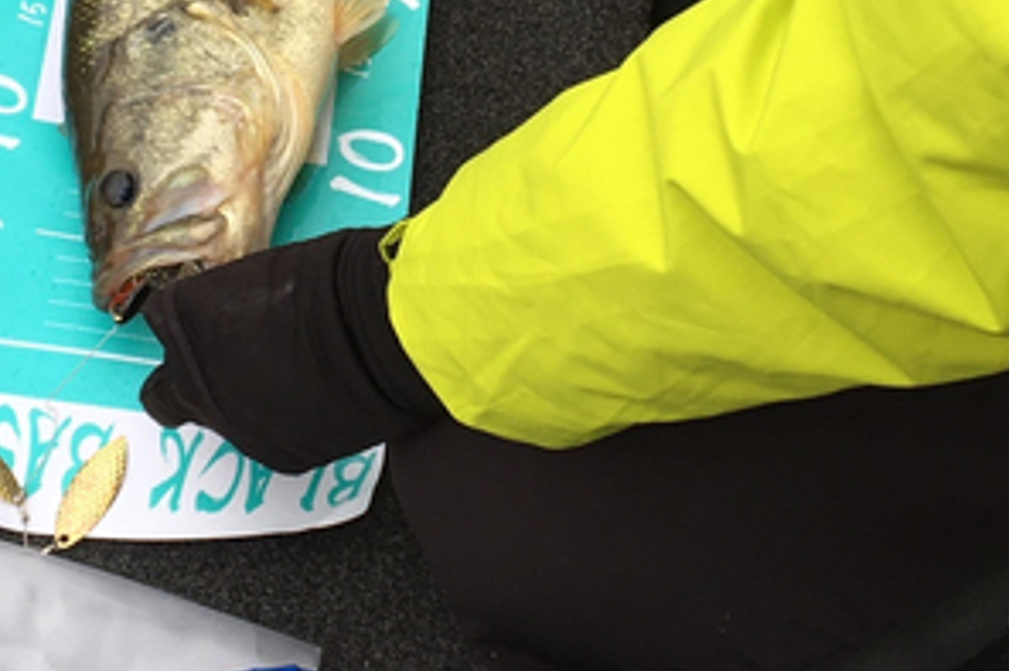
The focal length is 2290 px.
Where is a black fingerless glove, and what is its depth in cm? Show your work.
Location: (288, 352)
Edges: (158, 338), (414, 366)
Size in pixels = √((414 − 158)² + (366 − 338)²) = 258 px
True size ≈ 10.6 cm
Distance = focal length × true size / size in pixels = 2290 × 10.6 / 258 = 94.1 cm
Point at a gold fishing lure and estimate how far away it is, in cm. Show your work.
Location: (90, 495)
Edges: (59, 546), (124, 441)
Size in pixels = √((124 − 59)² + (546 − 441)²) = 123 px
True size ≈ 5.5 cm
Distance = focal length × true size / size in pixels = 2290 × 5.5 / 123 = 102.4 cm
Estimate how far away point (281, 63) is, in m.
1.03
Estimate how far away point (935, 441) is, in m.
0.91
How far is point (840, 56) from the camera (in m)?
0.78
